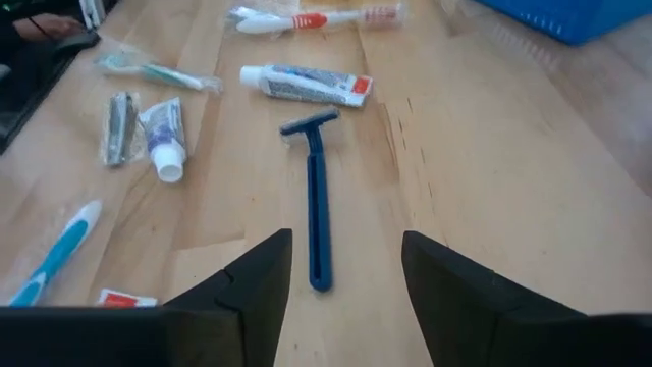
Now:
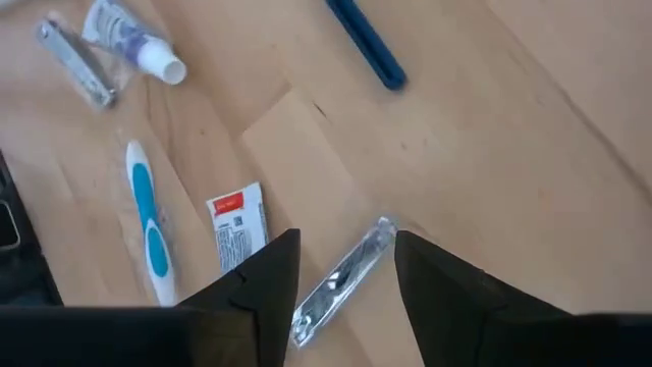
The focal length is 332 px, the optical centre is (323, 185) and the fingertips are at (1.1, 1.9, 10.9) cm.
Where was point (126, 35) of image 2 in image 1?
[162, 131]
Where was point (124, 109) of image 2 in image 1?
[117, 176]
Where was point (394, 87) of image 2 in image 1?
[317, 286]
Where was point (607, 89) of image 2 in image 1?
out of view
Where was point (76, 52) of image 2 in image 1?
[125, 122]
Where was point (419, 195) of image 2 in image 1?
out of view
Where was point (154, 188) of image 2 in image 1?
[77, 249]
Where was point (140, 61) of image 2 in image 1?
[152, 152]
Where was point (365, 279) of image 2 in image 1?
out of view
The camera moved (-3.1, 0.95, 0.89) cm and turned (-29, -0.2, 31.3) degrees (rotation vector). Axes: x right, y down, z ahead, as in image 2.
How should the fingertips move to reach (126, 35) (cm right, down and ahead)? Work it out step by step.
Same point in image 1: (162, 131)
Lens distortion: small
With the camera's turn undone = (162, 131) rotated by (29, 0.2, -31.3) degrees = (84, 55)
Shift in x = 84 - 126 = -42 px
Pixels from centre = 84 - 323 = -239 px
Depth = (focal length * move right - pixels from centre * move ahead) / shift = (332 * (-3.1) - (-239) * 0.89) / (-42) = (-1029.2 - (-212.71)) / (-42) = -816.49 / (-42) = 19.4 cm
Right of the camera ≈ -11.6 cm
Down from the camera ≈ -9.0 cm
From the fingertips = (right, down, depth) - fingertips = (-11.6, -9.0, 19.4) - (1.1, 1.9, 10.9) = (-12.7, -10.9, 8.5) cm
Is that point where the fingertips would close? no
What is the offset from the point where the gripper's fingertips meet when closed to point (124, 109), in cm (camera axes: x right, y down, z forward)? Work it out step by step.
Same point in image 1: (117, 176)
Lens distortion: small
With the camera's turn undone = (117, 176) rotated by (29, 0.2, -31.3) degrees = (87, 124)
Shift in x = 87 - 124 = -37 px
Pixels from centre = 87 - 323 = -236 px
Depth = (focal length * move right - pixels from centre * move ahead) / shift = (332 * (-3.1) - (-236) * 0.89) / (-37) = (-1029.2 - (-210.04)) / (-37) = -819.16 / (-37) = 22.1 cm
Right of the camera = (x - centre x) * depth / focal length = (124 - 323) * 22.1 / 332 = -13.2 cm
Down from the camera = (y - centre y) * depth / focal length = (109 - 185) * 22.1 / 332 = -5.1 cm
From the fingertips = (right, down, depth) - fingertips = (-13.2, -5.1, 22.1) - (1.1, 1.9, 10.9) = (-14.3, -7.0, 11.2) cm
Is that point where the fingertips would close? no
